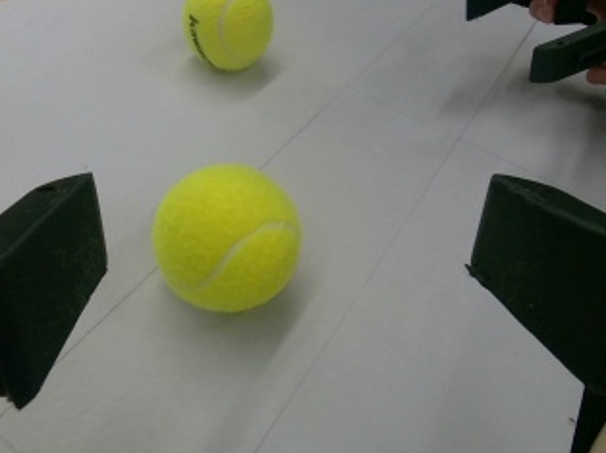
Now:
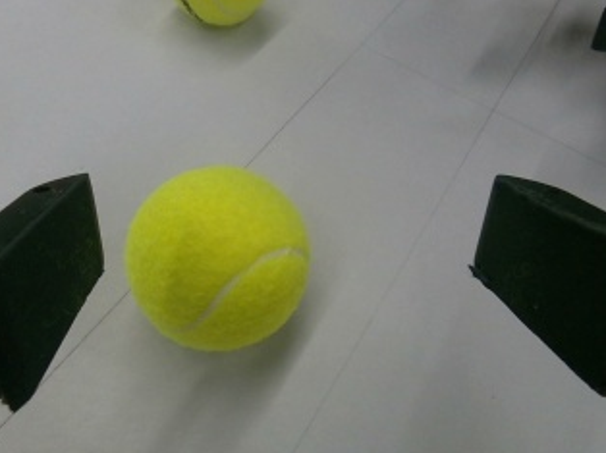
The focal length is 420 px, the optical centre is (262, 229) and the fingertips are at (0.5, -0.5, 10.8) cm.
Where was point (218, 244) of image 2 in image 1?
[228, 213]
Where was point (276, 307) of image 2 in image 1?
[274, 268]
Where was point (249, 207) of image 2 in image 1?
[253, 189]
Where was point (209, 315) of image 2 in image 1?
[220, 270]
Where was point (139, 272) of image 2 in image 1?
[166, 240]
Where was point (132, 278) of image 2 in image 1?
[159, 246]
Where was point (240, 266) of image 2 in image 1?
[245, 231]
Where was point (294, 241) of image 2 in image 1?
[287, 219]
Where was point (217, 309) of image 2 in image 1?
[226, 265]
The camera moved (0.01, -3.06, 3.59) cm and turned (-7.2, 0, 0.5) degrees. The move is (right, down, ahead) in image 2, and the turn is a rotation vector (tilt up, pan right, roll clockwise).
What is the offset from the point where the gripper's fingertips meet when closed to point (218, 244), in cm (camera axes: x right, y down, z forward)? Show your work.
Match in image 1: (228, 213)
Lens distortion: small
With the camera's turn undone = (228, 213) rotated by (7.2, 0, -0.5) degrees = (227, 160)
Parallax in y = 160 − 244 = -84 px
Pixels from centre = 160 − 229 = -69 px
Depth = (focal length × move down − pixels from centre × move ahead) ÷ parallax = (420 × (-3.06) − (-69) × 3.59) ÷ (-84) = (-1285.2 − (-247.71)) ÷ (-84) = -1037.49 ÷ (-84) = 12.4 cm
Right of the camera = (x − centre x) × depth ÷ focal length = (218 − 262) × 12.4 ÷ 420 = -1.3 cm
Down from the camera = (y − centre y) × depth ÷ focal length = (244 − 229) × 12.4 ÷ 420 = 0.4 cm
Offset = (right, down, depth) − fingertips = (-1.3, 0.4, 12.4) − (0.5, -0.5, 10.8) = (-1.8, 0.9, 1.6) cm
Is that point where the fingertips would close? maybe
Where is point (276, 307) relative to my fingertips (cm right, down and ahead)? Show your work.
Match in image 1: (274, 268)
Lens distortion: small
With the camera's turn undone = (274, 268) rotated by (7.2, 0, -0.5) degrees = (274, 215)
Parallax in y = 215 − 307 = -92 px
Pixels from centre = 215 − 229 = -14 px
Depth = (focal length × move down − pixels from centre × move ahead) ÷ parallax = (420 × (-3.06) − (-14) × 3.59) ÷ (-92) = (-1285.2 − (-50.26)) ÷ (-92) = -1234.94 ÷ (-92) = 13.4 cm
Right of the camera = (x − centre x) × depth ÷ focal length = (276 − 262) × 13.4 ÷ 420 = 0.4 cm
Down from the camera = (y − centre y) × depth ÷ focal length = (307 − 229) × 13.4 ÷ 420 = 2.5 cm
Offset = (right, down, depth) − fingertips = (0.4, 2.5, 13.4) − (0.5, -0.5, 10.8) = (-0.1, 3.0, 2.6) cm
Is that point where the fingertips would close? no
